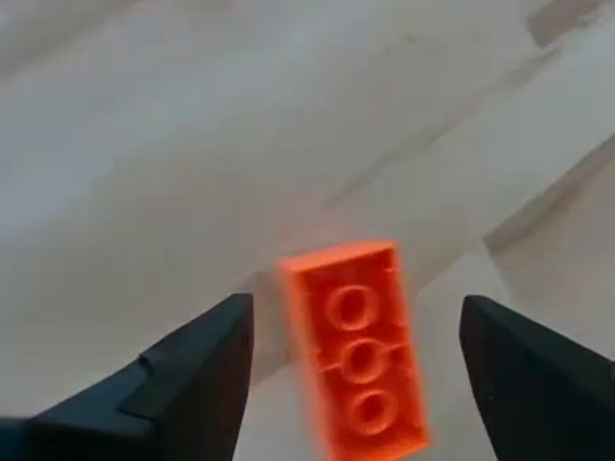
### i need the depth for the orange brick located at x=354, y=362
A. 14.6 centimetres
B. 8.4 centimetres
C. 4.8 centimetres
A

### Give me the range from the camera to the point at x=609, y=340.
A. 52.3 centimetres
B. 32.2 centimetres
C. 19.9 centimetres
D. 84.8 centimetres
C

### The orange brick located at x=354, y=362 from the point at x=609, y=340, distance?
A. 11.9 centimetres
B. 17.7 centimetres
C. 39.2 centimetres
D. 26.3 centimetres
A

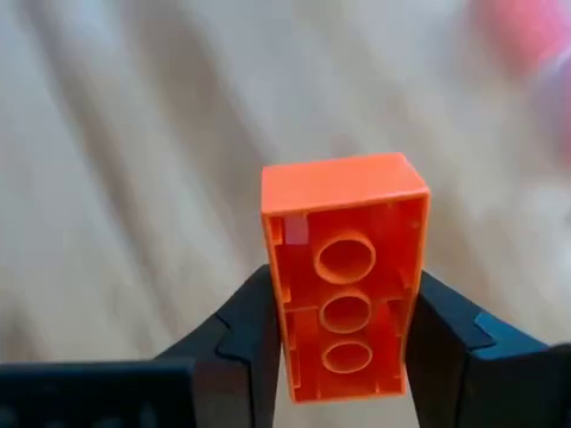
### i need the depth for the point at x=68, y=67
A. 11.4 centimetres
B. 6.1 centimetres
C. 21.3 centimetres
C

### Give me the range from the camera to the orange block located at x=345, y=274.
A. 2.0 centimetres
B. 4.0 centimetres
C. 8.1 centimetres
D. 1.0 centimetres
C

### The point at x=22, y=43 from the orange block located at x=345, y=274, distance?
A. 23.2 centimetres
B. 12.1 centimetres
A

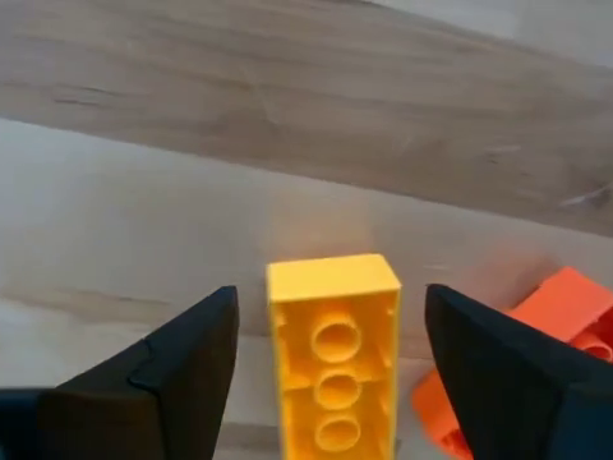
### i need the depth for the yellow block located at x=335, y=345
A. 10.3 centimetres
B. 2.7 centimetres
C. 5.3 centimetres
A

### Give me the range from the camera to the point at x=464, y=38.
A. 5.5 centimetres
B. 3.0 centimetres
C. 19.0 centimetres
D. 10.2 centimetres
D

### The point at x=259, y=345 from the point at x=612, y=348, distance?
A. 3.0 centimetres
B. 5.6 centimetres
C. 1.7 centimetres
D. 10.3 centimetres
D

